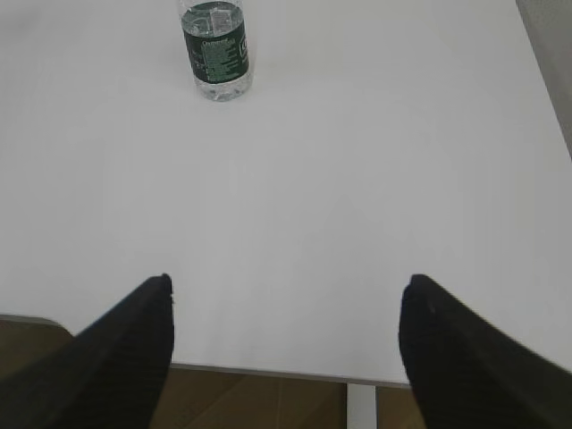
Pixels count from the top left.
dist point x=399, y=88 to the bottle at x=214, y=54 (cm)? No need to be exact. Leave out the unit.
20
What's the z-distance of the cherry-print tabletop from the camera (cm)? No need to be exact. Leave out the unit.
Not in this picture.
